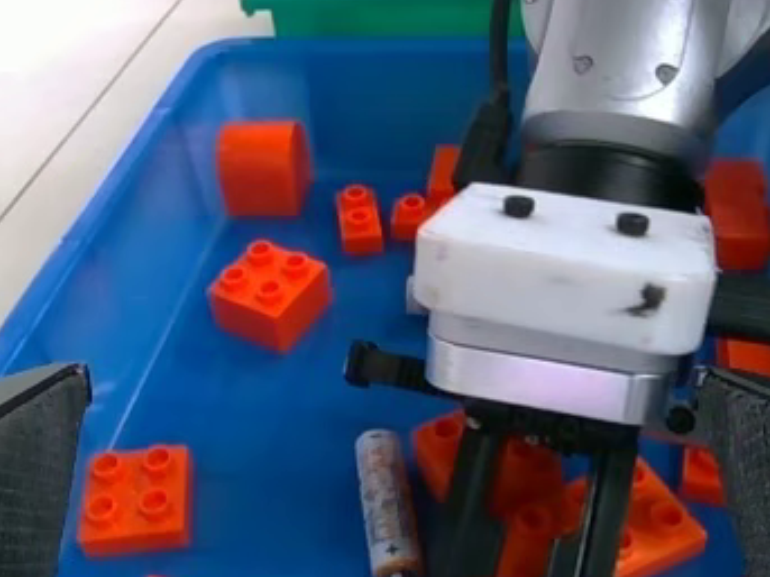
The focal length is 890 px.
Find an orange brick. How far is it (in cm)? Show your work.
Location: (272, 295)
Endpoints: (233, 333), (310, 256)
Apparent size = √((310 − 233)² + (333 − 256)²) = 109 px
Actual size ≈ 3.7 cm
Depth = focal length × actual size / apparent size = 890 × 3.7 / 109 = 30.2 cm
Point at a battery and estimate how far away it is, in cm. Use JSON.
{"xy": [396, 560], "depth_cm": 22.2}
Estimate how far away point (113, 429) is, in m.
0.28
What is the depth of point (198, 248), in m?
0.34
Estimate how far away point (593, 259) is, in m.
0.14
